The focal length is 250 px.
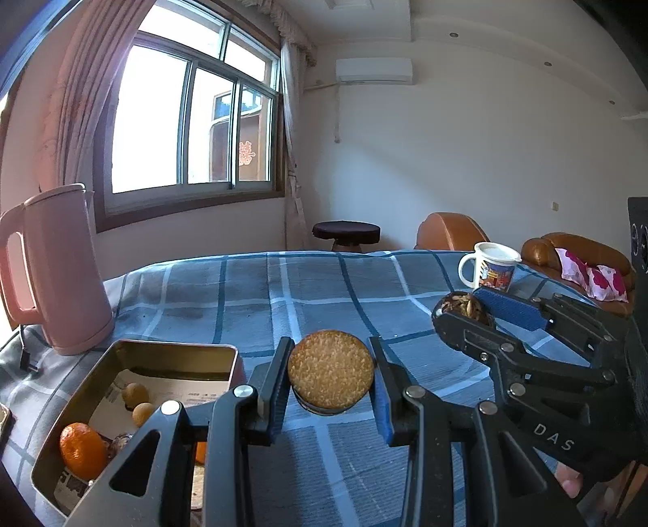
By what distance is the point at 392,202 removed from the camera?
242.0 centimetres

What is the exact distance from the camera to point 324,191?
257.4 cm

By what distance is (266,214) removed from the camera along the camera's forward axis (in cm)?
214.0

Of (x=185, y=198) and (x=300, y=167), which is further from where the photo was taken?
(x=300, y=167)

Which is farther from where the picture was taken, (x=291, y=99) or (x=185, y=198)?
(x=291, y=99)

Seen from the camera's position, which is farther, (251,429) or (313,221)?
(313,221)

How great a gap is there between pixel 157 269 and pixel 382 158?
2.424 meters

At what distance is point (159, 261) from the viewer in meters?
1.097

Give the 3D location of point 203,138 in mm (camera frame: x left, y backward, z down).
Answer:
(830, -1342, -952)

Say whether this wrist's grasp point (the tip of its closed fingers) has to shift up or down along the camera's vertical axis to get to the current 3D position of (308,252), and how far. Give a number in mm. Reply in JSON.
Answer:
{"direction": "up", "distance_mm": 83}

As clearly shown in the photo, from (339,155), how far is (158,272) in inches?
95.99

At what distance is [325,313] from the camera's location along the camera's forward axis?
0.351 meters

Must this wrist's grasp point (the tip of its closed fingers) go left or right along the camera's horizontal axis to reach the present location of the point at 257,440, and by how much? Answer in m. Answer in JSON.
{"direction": "left", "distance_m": 0.022}

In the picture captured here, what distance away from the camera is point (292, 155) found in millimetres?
2233

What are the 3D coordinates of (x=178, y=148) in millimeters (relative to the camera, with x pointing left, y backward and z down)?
(882, -1143, -784)

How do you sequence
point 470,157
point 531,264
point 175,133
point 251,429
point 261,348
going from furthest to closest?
point 470,157
point 531,264
point 175,133
point 261,348
point 251,429

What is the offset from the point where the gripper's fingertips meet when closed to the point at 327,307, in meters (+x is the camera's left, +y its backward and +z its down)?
(-0.002, -0.236, 0.007)

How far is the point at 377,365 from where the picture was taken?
9.5 centimetres

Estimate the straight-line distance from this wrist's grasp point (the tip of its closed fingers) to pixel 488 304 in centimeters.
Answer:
11.6

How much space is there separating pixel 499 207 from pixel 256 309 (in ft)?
8.825

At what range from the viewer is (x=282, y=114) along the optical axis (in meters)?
2.028

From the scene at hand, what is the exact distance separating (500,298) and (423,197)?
2.483m

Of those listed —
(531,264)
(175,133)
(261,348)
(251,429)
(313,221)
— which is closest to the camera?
(251,429)

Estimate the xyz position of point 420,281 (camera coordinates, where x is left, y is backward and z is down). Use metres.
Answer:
(-0.177, -0.444, 0.004)

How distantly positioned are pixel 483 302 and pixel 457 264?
0.378 metres

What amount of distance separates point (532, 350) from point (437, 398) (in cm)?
32.3

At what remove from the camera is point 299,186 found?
241.4 cm
